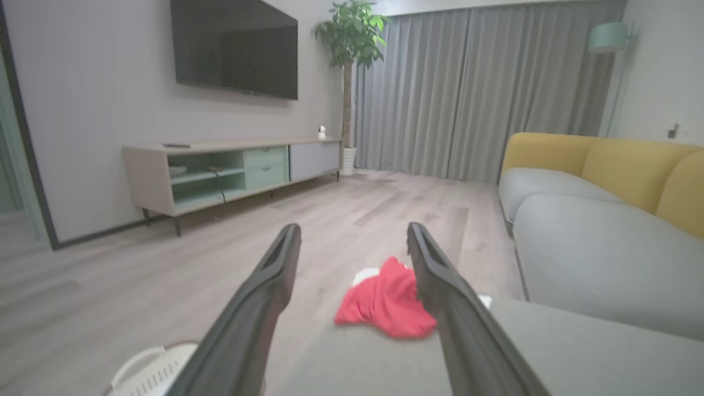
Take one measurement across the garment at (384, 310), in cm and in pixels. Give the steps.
Real span ≈ 12.5 cm
Edges: (361, 281), (406, 338)
Span in the image = sqrt((406 - 361)^2 + (338 - 281)^2) = 73 px
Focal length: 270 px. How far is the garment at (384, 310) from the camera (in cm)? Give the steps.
Distance = focal length * real span / span in the image = 270 * 12.5 / 73 = 46.2 cm
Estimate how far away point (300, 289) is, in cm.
114.3
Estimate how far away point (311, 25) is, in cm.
278.3
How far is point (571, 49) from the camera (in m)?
2.89
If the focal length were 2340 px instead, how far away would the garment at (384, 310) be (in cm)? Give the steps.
Distance = focal length * real span / span in the image = 2340 * 12.5 / 73 = 400.7 cm
